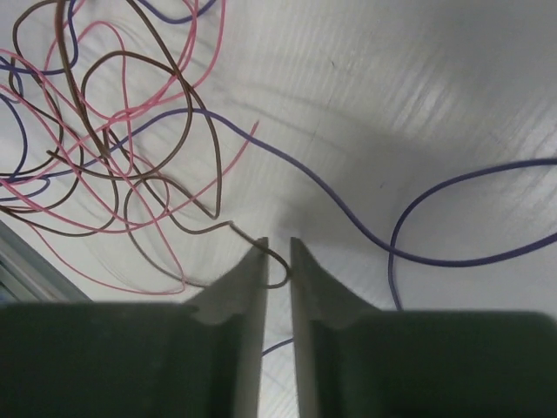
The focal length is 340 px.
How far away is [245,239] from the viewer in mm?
170

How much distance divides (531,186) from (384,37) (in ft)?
0.232

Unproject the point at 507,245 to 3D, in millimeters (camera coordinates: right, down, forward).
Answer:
(81, 13, 118)

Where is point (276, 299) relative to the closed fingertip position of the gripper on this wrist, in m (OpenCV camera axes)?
(0.000, 0.028, 0.023)

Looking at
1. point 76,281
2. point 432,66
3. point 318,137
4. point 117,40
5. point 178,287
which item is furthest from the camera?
point 76,281

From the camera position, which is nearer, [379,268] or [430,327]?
[430,327]

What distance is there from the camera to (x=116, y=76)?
0.583 ft

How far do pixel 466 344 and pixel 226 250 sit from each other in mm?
155

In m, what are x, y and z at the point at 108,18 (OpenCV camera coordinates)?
(-0.087, -0.097, 0.169)

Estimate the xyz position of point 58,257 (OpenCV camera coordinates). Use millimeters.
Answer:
(-174, 37, 262)

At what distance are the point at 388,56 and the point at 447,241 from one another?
0.071 meters

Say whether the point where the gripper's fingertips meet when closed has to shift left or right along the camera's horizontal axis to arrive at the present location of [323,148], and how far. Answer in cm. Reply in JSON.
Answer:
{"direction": "right", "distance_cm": 1.9}

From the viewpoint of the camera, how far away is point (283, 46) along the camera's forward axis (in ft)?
0.440

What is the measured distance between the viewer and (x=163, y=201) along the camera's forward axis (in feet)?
0.624

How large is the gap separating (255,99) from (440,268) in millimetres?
103

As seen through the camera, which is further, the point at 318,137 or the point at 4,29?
the point at 4,29

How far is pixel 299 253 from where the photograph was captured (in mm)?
126

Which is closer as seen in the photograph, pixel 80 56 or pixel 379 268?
pixel 379 268

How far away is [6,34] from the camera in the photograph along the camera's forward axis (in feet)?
0.679

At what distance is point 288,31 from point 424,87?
0.185ft

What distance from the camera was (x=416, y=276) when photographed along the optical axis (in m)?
0.136

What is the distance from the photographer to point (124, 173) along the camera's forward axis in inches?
7.73

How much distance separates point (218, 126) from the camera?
159mm

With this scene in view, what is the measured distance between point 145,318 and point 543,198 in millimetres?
127

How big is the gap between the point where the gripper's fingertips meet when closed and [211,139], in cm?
6.2

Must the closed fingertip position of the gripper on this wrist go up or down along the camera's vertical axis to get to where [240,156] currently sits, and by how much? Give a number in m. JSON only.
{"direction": "up", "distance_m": 0.043}

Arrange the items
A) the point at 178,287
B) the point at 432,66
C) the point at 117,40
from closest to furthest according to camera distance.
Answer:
the point at 432,66 < the point at 117,40 < the point at 178,287
